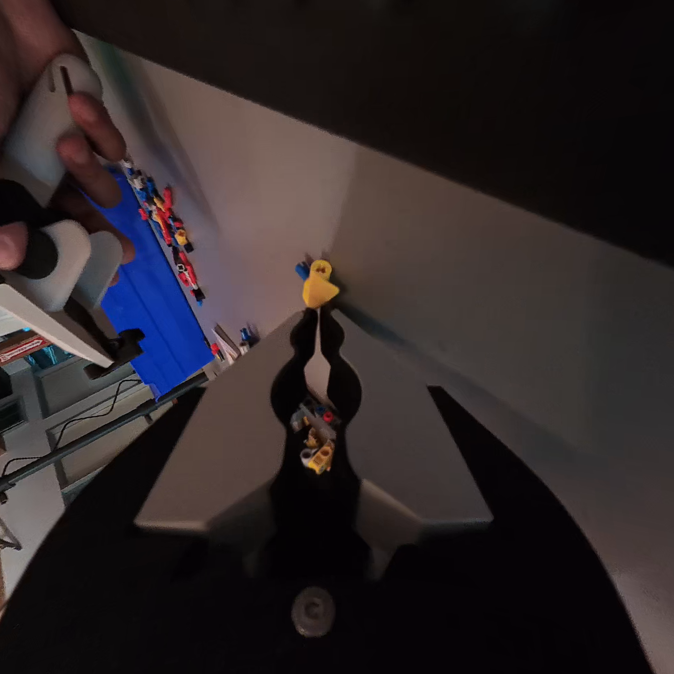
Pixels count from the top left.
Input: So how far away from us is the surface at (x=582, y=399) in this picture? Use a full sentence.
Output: From the viewpoint of this photo, the surface at (x=582, y=399) is 0.077m away.
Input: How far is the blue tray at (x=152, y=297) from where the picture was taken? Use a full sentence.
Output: From the viewpoint of this photo, the blue tray at (x=152, y=297) is 0.459m away.
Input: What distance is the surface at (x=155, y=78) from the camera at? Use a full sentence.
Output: The z-distance from the camera to the surface at (x=155, y=78) is 0.185m.
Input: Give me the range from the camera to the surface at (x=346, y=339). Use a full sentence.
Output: Measured from the camera, the surface at (x=346, y=339) is 0.114m away.
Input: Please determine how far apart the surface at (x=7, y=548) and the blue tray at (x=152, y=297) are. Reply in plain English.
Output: Straight-line distance, the surface at (x=7, y=548) to the blue tray at (x=152, y=297): 4.945m.
